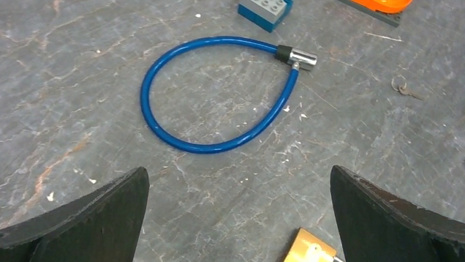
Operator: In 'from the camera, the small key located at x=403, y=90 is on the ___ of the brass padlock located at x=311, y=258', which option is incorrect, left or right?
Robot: left
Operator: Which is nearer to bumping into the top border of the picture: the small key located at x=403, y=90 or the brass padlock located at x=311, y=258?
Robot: the small key
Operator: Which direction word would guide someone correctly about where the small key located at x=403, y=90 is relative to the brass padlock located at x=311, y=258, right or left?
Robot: right
